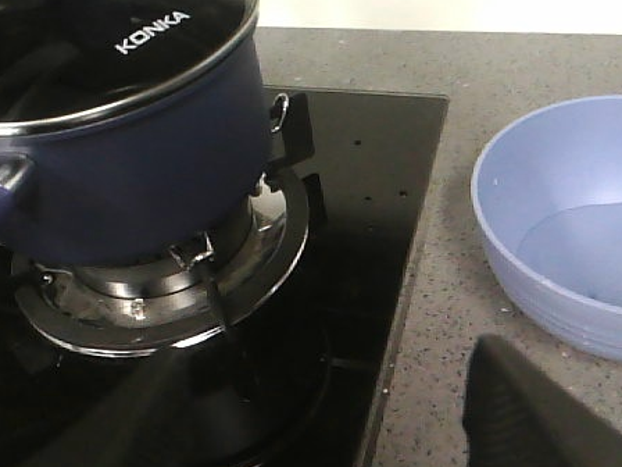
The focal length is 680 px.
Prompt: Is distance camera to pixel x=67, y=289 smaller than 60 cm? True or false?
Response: true

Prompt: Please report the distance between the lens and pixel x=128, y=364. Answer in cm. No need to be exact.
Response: It's roughly 36 cm from the lens.

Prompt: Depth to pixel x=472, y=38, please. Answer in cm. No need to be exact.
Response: Pixel x=472, y=38 sits about 55 cm away.

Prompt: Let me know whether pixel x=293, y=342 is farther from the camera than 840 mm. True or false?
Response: false

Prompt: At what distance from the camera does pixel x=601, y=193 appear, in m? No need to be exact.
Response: Looks like 0.37 m.

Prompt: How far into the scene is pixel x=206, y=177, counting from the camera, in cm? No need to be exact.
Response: About 31 cm from the camera.

